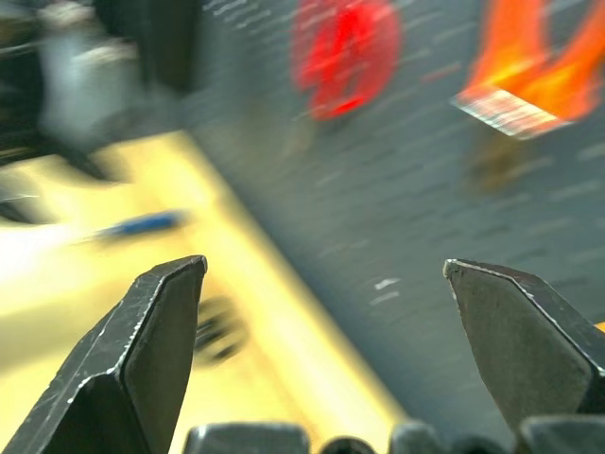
- farther from lens, the point at (253,29) or the point at (522,280): point at (253,29)
- the point at (275,96) compared to the point at (574,245), nearer: point at (574,245)
- the point at (467,46) observed depth (mm): 214
- range to the point at (353,398) (mm): 336
- distance the point at (275,96) to the point at (574,245) (mm): 290
